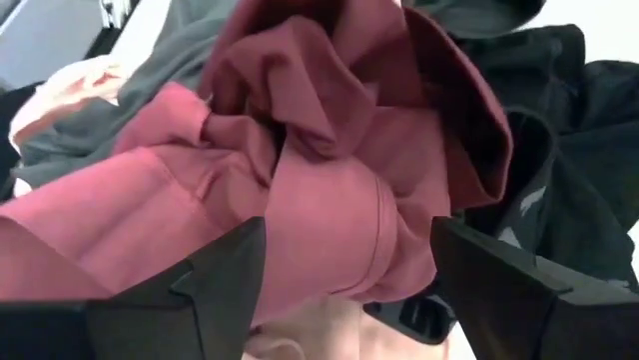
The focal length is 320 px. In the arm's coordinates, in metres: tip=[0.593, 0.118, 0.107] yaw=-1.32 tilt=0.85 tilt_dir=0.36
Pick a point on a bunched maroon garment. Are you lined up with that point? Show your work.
Bunched maroon garment: pixel (329, 170)
Spot straight below the gripper: (350, 236)
Gap right in the picture ≈ -0.006 m
Gap up in the picture ≈ 0.024 m
Picture right, in the arm's axes = (cos(yaw), sin(yaw)) = (cos(-1.32), sin(-1.32)) = (0.248, -0.969)
Picture up, in the arm's axes = (-sin(yaw), cos(yaw)) = (0.969, 0.248)
Move = gap right × picture right + gap up × picture up = -0.006 × (0.248, -0.969) + 0.024 × (0.969, 0.248) = (0.022, 0.012) m
New position = tip + move = (0.593, 0.118) + (0.022, 0.012) = (0.615, 0.130) m
Distance to move = √(0.022² + 0.012²) = 0.025 m
Lined up (within 0.02 m)? 0.025 ≥ 0.02, so no
